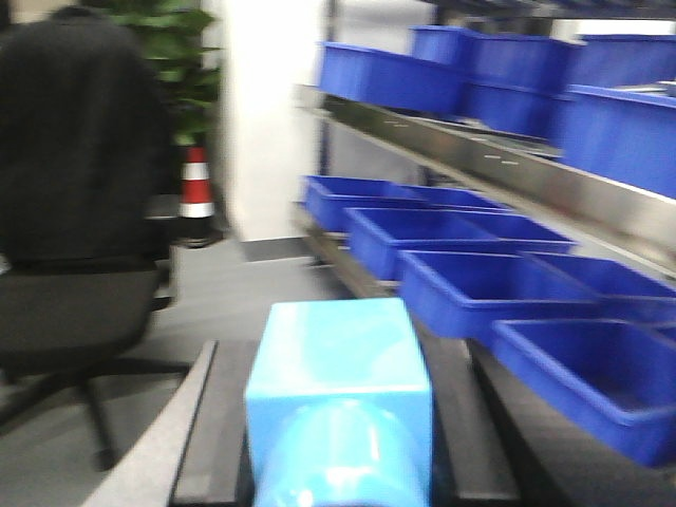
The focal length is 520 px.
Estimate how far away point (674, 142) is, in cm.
75.8
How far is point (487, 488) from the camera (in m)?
0.077
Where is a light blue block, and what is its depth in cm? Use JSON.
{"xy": [339, 390], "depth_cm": 8.4}
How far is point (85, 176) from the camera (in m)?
1.563
